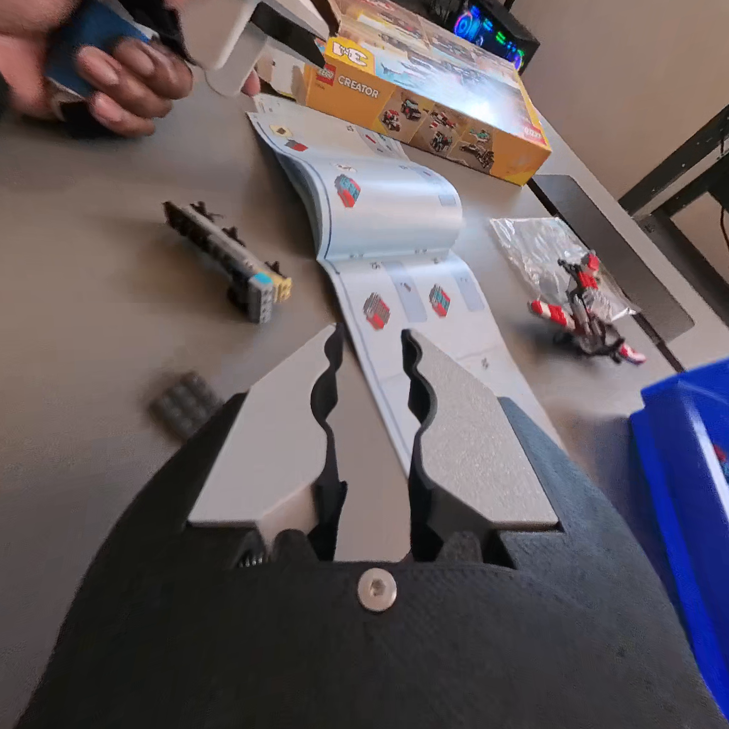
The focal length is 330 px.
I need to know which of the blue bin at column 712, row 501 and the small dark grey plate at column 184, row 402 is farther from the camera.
the blue bin
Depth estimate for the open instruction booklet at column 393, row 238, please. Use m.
0.248 m
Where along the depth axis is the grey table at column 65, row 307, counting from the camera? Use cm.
17.6 cm
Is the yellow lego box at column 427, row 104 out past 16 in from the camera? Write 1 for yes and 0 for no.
0
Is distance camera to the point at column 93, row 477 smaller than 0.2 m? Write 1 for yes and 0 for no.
1
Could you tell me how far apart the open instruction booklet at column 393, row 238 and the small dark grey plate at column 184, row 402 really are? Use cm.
17.7 cm
